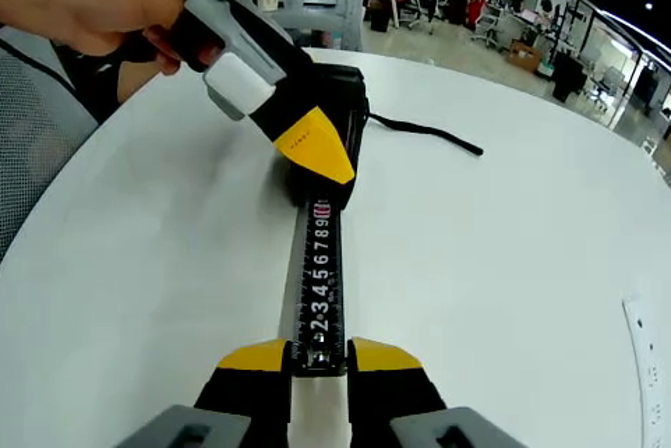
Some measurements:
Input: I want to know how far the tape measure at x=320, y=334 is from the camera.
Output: 121 millimeters
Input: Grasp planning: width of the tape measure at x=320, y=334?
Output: 20 millimeters
